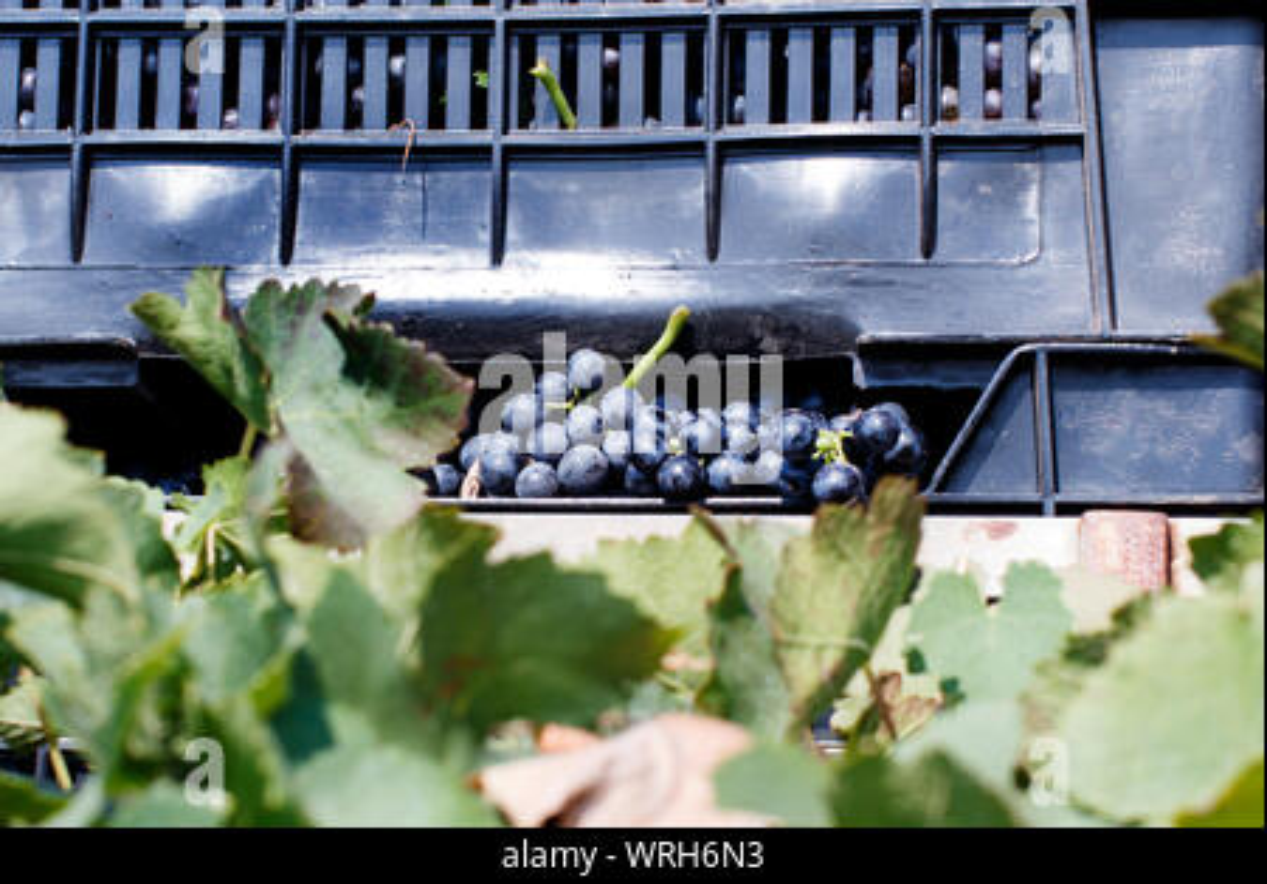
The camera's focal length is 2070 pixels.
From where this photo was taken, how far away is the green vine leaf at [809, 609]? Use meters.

Its depth is about 0.634 meters.

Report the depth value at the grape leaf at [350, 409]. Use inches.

It's roughly 26.4 inches from the lens.

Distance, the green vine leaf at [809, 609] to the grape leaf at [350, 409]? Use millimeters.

Roughly 162 millimeters in a straight line.

